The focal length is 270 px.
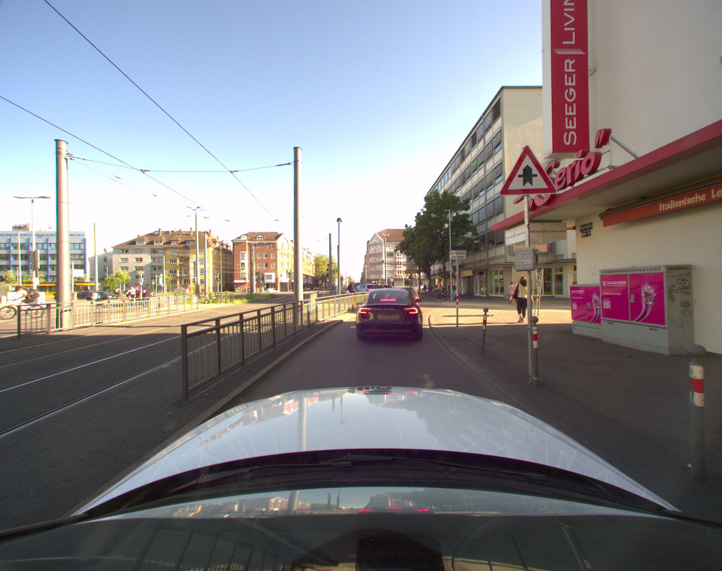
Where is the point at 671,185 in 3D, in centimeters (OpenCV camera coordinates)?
(602, -191, 533)

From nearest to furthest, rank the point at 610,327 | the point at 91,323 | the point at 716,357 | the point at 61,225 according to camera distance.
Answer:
1. the point at 716,357
2. the point at 610,327
3. the point at 61,225
4. the point at 91,323

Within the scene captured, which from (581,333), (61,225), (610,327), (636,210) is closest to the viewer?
(636,210)

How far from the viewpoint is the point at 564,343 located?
20.9ft

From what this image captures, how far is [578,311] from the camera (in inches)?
294

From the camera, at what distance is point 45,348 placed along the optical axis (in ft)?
21.9

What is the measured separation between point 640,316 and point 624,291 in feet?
1.99

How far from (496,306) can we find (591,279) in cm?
1091

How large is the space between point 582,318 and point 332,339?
688 cm

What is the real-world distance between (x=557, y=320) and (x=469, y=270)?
20.1 m

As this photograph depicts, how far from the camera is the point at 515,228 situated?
8.66 meters

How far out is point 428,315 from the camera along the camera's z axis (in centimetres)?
1309

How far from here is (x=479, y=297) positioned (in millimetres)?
27840

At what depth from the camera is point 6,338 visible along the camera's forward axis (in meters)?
7.98

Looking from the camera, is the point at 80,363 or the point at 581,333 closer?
the point at 80,363

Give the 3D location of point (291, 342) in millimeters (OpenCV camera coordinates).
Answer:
(-1846, 1431, 6695)

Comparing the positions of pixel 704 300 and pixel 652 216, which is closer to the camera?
pixel 704 300

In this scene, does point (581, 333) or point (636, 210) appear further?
point (581, 333)

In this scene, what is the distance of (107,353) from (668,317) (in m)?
11.6

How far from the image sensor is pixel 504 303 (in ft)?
68.6

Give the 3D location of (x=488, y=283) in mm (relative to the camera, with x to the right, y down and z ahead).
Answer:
(13151, 2, 28869)

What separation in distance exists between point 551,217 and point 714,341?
4.26 meters

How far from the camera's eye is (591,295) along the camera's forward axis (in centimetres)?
702
